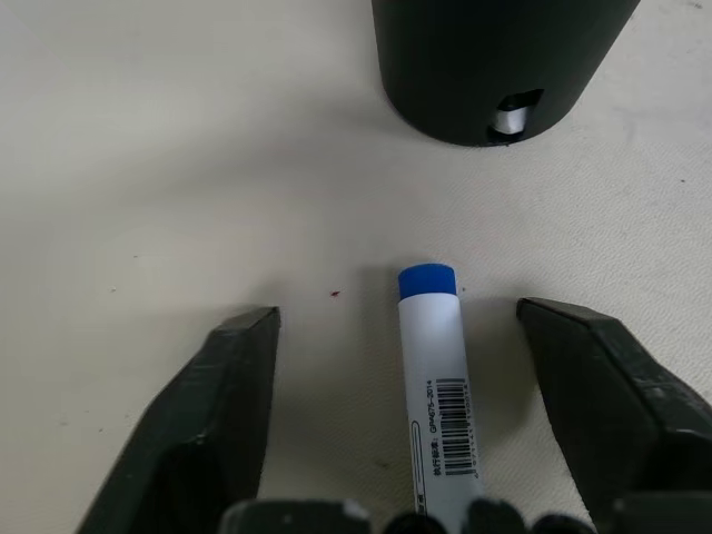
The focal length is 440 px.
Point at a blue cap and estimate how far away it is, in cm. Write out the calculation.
Position in the image: (421, 278)
Opposite edges: (398, 282), (454, 277)
Apparent span = √((454 - 398)² + (282 - 277)²) = 56 px
Actual span ≈ 1.2 cm
Distance from the camera = focal length · actual span / apparent span = 440 · 1.2 / 56 = 9.4 cm
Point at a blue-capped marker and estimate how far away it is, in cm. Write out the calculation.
Position in the image: (443, 444)
Opposite edges: (408, 402), (469, 395)
Apparent span = √((469 - 408)² + (402 - 395)²) = 61 px
Actual span ≈ 1.2 cm
Distance from the camera = focal length · actual span / apparent span = 440 · 1.2 / 61 = 8.7 cm
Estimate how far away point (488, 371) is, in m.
0.101
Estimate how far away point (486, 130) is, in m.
0.116
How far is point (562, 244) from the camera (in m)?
0.114
